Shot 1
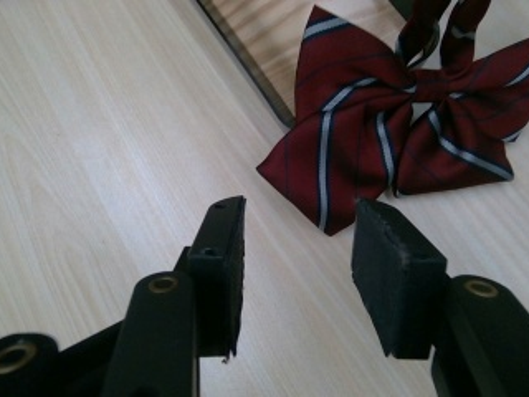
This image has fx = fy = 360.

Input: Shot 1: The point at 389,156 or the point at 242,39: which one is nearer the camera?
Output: The point at 389,156
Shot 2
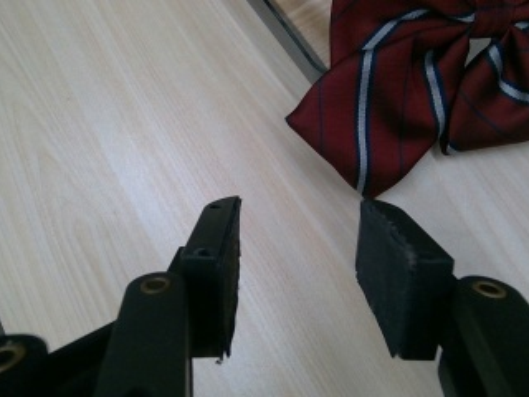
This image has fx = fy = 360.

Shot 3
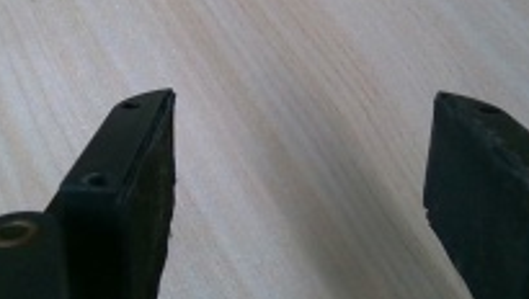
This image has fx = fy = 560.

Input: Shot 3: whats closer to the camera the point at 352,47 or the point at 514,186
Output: The point at 514,186
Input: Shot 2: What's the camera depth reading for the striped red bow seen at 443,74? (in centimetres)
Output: Around 16.1 cm
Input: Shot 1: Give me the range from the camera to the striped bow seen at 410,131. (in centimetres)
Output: Around 19.0 cm
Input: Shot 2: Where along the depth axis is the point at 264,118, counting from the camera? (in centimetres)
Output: Around 20.2 cm
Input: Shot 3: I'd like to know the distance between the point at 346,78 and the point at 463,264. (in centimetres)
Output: Around 6.7 cm
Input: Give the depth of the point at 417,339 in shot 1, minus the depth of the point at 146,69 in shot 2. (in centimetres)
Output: -14.5 cm
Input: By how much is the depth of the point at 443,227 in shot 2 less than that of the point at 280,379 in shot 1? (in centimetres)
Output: 2.8 cm
